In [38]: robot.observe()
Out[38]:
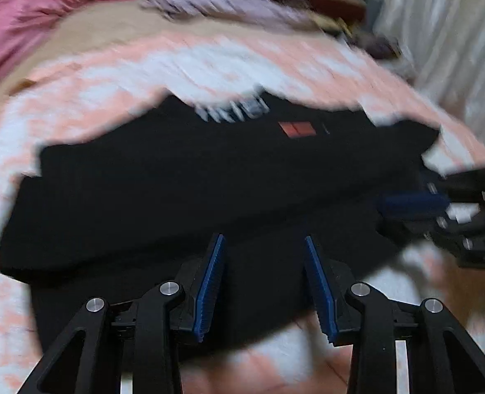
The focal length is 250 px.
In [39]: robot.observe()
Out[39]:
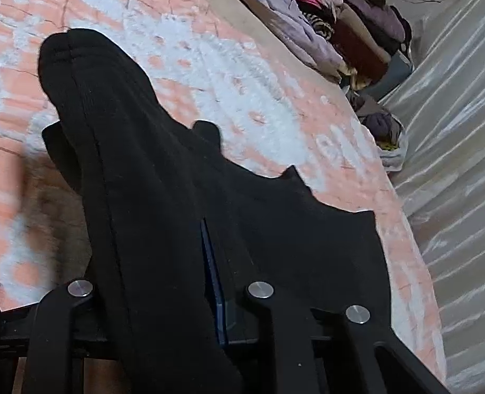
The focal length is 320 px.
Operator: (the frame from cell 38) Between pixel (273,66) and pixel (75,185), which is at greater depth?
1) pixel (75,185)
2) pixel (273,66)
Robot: 2)
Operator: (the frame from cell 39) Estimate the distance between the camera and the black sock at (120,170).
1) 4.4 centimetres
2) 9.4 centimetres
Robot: 2)
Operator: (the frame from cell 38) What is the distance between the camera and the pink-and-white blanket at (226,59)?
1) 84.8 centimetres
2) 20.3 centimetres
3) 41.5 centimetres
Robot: 3)
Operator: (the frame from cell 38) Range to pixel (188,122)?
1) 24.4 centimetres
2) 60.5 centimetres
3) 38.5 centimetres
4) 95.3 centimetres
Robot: 1)
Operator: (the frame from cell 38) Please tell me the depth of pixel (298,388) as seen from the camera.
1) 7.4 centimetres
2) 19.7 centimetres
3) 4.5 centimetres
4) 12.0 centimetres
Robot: 4)
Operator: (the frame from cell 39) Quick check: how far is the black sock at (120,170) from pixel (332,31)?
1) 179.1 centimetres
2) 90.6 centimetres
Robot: 1)
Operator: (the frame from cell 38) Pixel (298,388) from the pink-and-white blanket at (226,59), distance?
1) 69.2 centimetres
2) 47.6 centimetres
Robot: 2)
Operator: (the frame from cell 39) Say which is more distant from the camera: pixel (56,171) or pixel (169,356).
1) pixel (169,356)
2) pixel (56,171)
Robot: 2)
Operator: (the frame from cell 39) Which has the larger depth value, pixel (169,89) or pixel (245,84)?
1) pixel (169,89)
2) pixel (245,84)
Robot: 2)
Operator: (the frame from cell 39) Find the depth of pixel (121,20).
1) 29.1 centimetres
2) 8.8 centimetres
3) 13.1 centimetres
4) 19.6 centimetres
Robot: 1)
